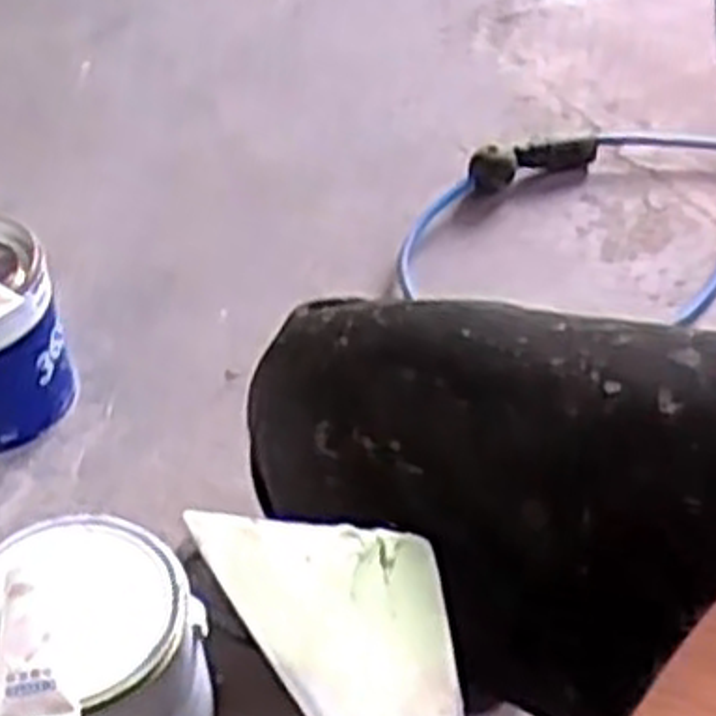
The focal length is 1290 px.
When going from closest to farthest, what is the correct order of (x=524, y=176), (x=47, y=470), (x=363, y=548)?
1. (x=363, y=548)
2. (x=47, y=470)
3. (x=524, y=176)

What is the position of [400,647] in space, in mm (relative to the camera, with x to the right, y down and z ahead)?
(14, 98, 435)

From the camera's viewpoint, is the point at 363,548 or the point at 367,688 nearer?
the point at 367,688

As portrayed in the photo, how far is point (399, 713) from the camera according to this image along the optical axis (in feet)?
1.332

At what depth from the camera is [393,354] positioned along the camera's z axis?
0.504 metres

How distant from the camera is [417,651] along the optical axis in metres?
0.439

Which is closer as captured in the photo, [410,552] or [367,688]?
[367,688]

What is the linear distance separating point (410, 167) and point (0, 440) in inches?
21.21

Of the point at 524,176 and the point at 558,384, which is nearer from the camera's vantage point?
the point at 558,384

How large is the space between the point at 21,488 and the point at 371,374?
0.655m

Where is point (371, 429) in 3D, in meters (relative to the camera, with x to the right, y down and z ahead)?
(0.005, 0.027, 0.495)

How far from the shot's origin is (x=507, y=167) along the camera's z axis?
4.497ft

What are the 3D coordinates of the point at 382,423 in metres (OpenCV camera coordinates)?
(0.009, 0.025, 0.495)

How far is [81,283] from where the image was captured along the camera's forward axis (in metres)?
1.247

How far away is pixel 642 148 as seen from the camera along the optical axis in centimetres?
139.5

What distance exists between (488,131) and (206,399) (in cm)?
57.1

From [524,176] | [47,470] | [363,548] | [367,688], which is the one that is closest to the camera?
[367,688]

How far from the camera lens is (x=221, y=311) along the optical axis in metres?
1.240

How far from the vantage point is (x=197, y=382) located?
1.174 m

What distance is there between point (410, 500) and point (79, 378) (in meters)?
0.731

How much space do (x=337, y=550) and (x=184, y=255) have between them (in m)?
0.844

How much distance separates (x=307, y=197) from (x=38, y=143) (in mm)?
330

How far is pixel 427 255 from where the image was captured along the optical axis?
4.009 feet
